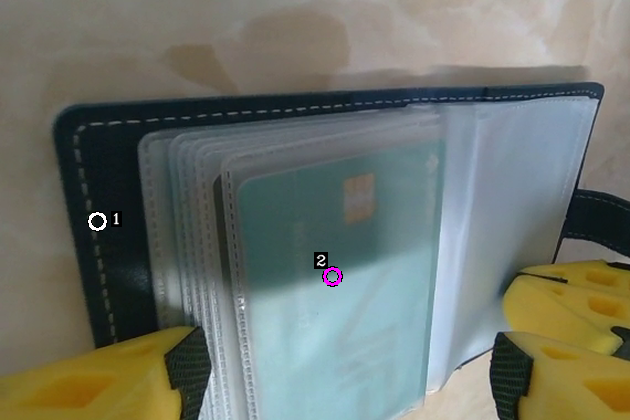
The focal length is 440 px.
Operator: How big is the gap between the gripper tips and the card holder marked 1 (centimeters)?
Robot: approx. 5.7 cm
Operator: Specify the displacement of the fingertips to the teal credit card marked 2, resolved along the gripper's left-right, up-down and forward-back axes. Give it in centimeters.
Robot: left by 0.4 cm, up by 1.0 cm, forward by 1.2 cm
